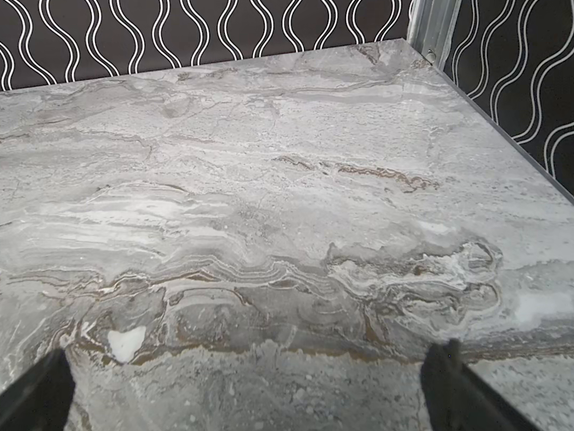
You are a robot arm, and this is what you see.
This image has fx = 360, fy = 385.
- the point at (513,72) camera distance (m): 0.36
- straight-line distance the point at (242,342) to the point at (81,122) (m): 0.27
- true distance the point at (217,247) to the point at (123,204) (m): 0.09
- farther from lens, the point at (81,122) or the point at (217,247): point at (81,122)
